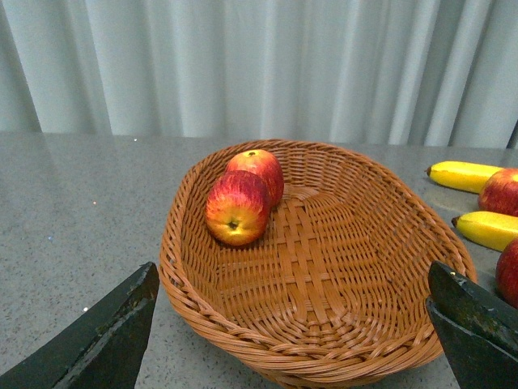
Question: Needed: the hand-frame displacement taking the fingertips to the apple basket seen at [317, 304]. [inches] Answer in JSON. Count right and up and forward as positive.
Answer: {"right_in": 1.6, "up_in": -5.4, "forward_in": 4.3}

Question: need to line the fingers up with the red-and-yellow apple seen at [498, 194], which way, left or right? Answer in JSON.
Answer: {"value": "right"}

